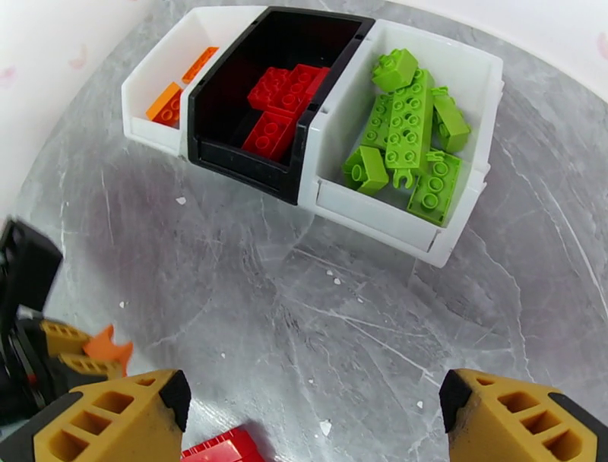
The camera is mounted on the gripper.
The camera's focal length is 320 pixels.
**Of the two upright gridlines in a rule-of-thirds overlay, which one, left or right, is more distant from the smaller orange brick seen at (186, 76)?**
right

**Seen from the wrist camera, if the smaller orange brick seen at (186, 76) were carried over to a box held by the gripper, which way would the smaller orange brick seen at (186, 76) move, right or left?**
right

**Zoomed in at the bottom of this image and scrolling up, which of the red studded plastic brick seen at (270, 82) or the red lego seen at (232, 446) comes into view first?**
the red lego

